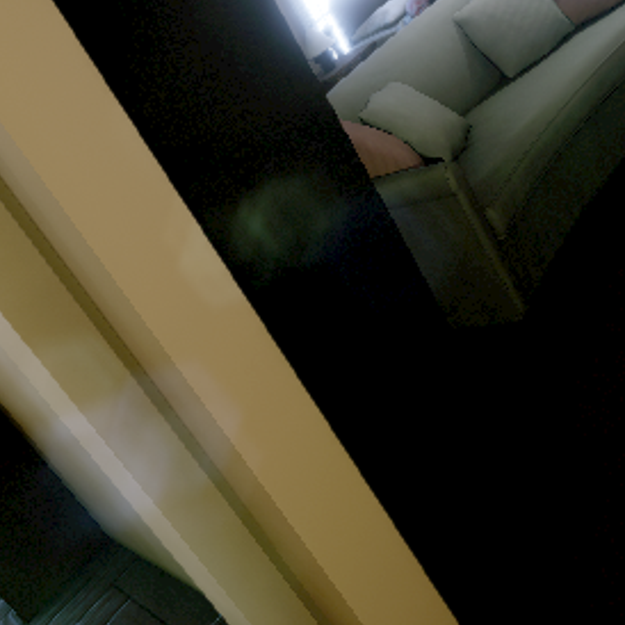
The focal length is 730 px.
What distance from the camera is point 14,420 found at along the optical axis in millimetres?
2444

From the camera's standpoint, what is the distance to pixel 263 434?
3.54ft

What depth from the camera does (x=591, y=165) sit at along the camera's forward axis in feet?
9.78

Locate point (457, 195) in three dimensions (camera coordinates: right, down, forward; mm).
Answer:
(415, -350, 2299)

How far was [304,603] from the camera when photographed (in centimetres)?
135

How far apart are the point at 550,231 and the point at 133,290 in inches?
83.3

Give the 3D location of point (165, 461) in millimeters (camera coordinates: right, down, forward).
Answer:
(-247, 247, 1170)

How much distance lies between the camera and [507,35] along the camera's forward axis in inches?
128

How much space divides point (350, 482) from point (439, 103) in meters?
2.11

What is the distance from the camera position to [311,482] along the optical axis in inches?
44.8

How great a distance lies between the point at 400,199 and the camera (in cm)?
239

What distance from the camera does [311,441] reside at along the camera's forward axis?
114 cm

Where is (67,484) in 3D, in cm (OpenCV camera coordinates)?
(-92, 64, 260)

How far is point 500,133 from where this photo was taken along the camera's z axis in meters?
2.83
